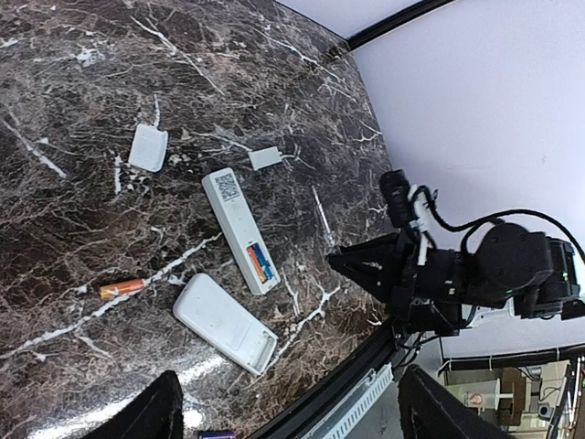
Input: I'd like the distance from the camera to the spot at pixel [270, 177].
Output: 43.2 cm
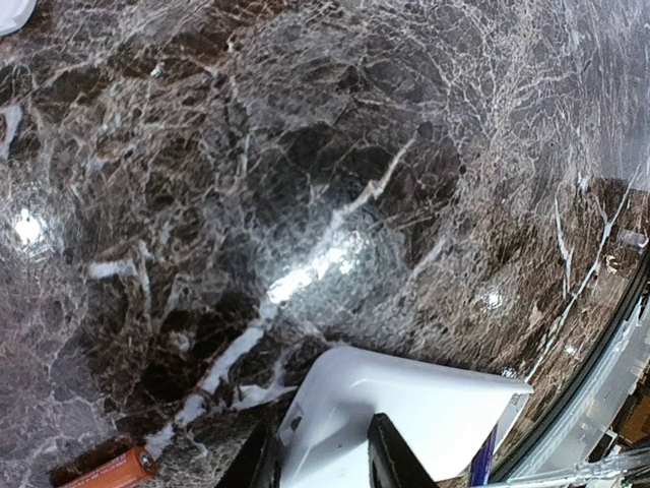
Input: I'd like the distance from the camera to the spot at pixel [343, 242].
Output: 9.4 cm
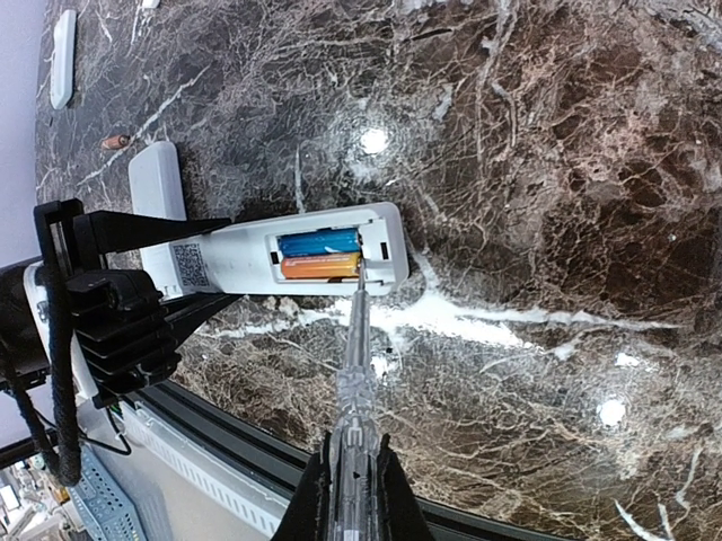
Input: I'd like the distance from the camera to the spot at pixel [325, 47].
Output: 16.4 cm
